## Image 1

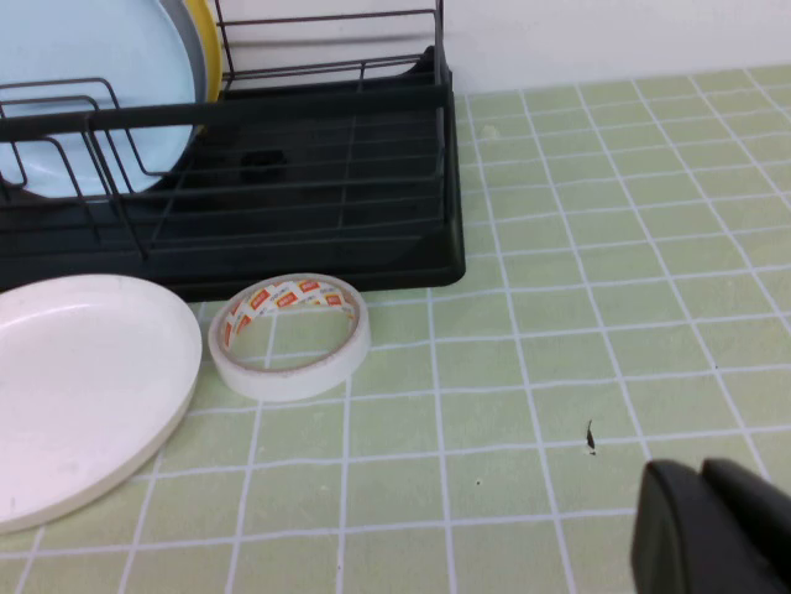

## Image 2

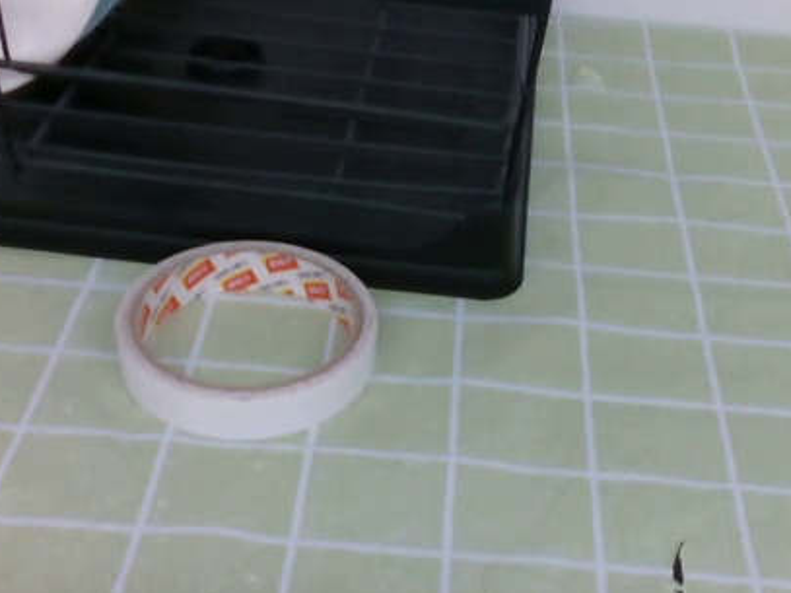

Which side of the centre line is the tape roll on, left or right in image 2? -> Left.
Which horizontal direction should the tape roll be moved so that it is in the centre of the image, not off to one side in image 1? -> Right.
